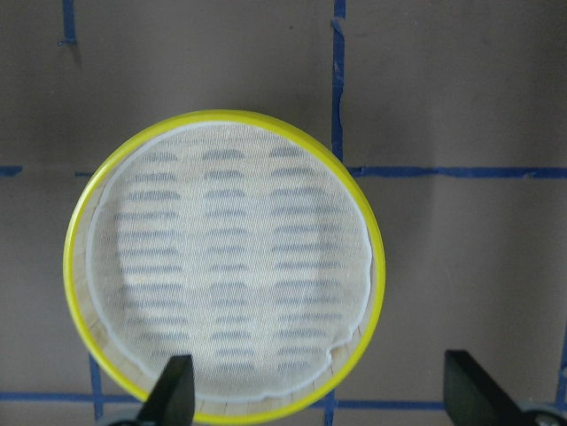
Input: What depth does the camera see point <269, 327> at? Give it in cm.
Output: 32.2 centimetres from the camera.
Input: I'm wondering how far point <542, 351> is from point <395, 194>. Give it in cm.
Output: They're about 22.3 centimetres apart.
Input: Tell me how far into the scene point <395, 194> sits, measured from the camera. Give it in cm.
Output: Roughly 39.0 centimetres.
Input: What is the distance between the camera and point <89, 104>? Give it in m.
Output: It's 0.382 metres away.
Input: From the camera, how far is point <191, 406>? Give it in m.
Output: I'd estimate 0.143 metres.
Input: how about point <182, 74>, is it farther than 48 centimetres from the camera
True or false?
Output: false
